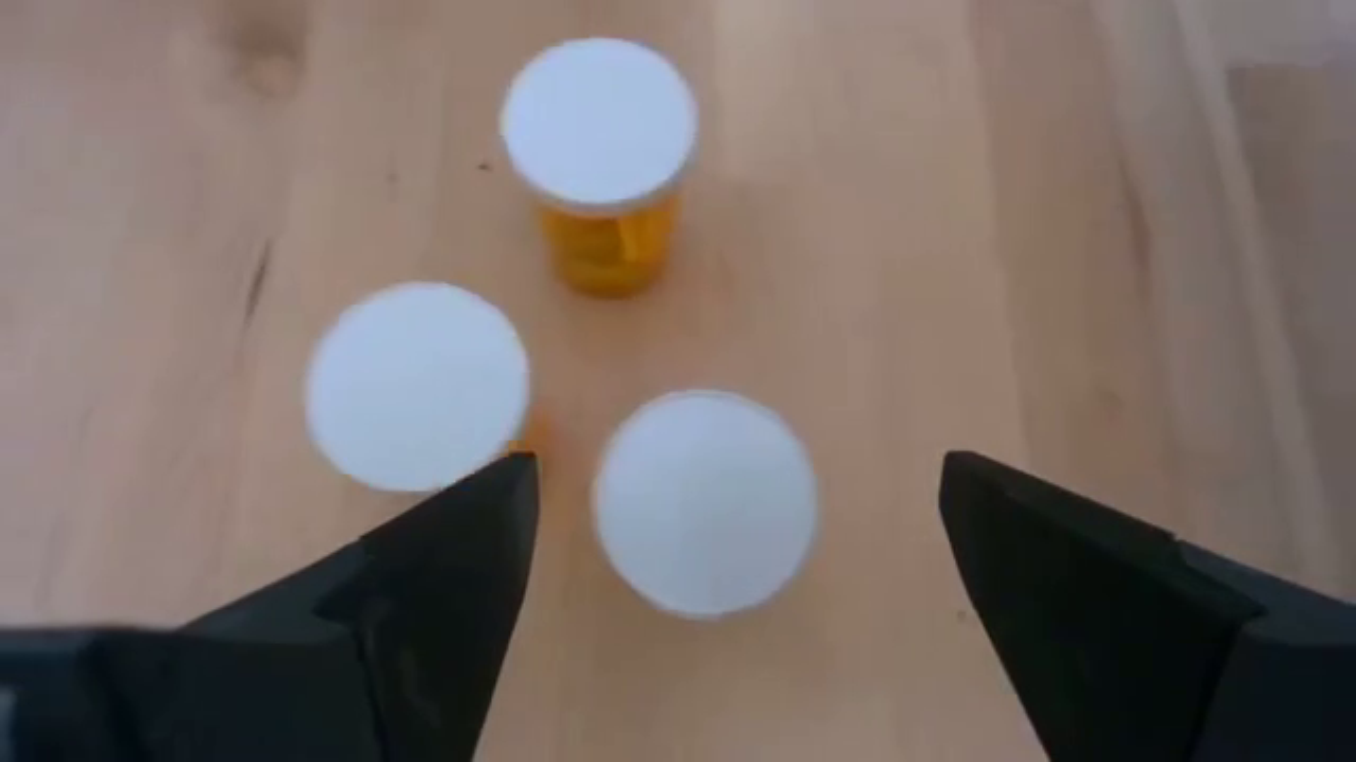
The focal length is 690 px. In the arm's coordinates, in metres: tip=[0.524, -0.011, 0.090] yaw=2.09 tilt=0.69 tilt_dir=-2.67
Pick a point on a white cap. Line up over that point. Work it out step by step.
White cap: pixel (704, 483)
Going straight down, the gripper lands at: (725, 522)
Gap right in the picture ≈ -0.004 m
Gap up in the picture ≈ 0.007 m
Picture right, in the arm's axes = (cos(yaw), sin(yaw)) = (cos(2.09), sin(2.09)) = (-0.496, 0.868)
Picture up, in the arm's axes = (-sin(yaw), cos(yaw)) = (-0.868, -0.496)
Move = gap right · picture right + gap up · picture up = -0.004 · (-0.496, 0.868) + 0.007 · (-0.868, -0.496) = (-0.004, -0.007) m
New position = tip + move = (0.524, -0.011) + (-0.004, -0.007) = (0.520, -0.018) m
Distance to move = √((-0.004)² + (-0.007)²) = 0.008 m
Already lined up (within 0.02 m)? 0.008 < 0.02, so yes
